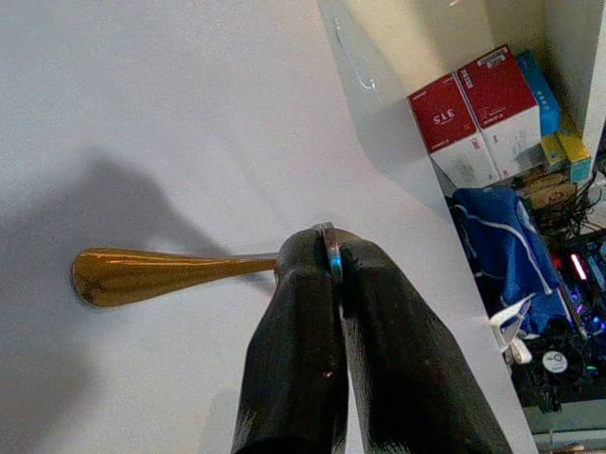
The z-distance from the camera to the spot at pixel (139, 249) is 0.127 m.
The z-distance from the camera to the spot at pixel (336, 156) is 0.310 m.
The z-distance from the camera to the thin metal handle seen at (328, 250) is 0.088 m.
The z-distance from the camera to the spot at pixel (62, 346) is 0.099 m.
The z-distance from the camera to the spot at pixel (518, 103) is 0.722 m.
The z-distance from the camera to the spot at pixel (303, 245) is 0.091 m.
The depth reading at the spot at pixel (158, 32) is 0.177 m.
